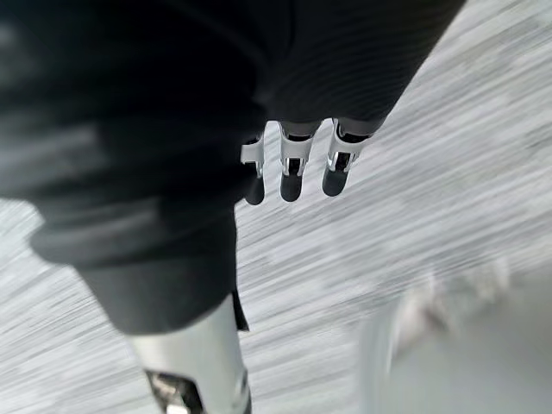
Need to know if pixel (194,356) is further from the camera than pixel (309,196). Yes or no? Answer: no
Which one is farther, camera-wise: pixel (310,78) or pixel (505,364)? Answer: pixel (505,364)
Of pixel (388,234) and pixel (250,223), which has the smaller depth? Answer: pixel (388,234)
